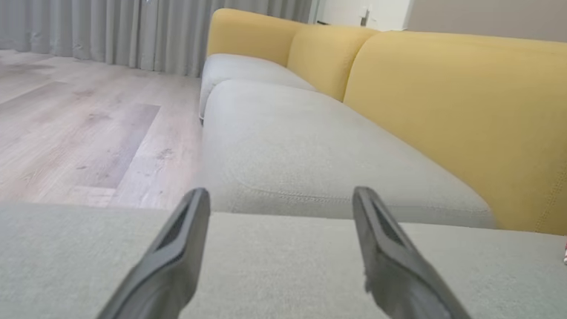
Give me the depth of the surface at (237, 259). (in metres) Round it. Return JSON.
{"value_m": 0.3}
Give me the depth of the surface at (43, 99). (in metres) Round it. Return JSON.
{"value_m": 1.9}
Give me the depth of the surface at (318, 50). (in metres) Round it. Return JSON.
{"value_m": 2.1}
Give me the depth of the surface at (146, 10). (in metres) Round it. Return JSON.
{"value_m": 3.2}
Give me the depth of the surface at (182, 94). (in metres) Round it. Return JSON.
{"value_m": 2.6}
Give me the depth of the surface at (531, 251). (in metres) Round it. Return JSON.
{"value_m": 0.5}
